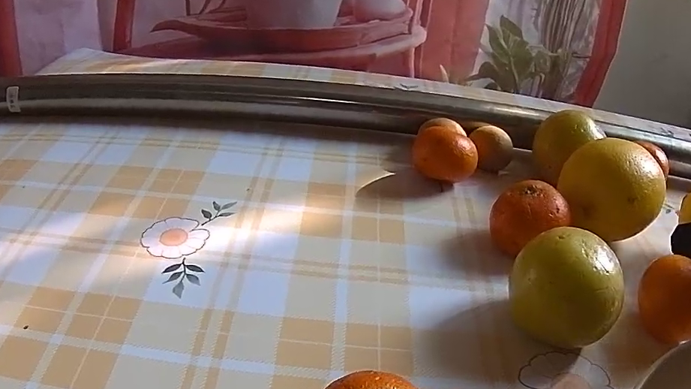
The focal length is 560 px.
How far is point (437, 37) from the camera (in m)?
0.76
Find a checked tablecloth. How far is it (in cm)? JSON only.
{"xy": [43, 292], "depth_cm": 20.2}
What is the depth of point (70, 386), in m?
0.17
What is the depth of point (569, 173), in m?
0.27
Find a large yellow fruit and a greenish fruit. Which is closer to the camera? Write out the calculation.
Large yellow fruit: at (611, 188), depth ≈ 25.2 cm
Greenish fruit: at (566, 286), depth ≈ 19.4 cm
Comparison: 19.4 < 25.2
Answer: greenish fruit
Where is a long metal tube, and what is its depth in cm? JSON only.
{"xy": [232, 95], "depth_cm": 32.9}
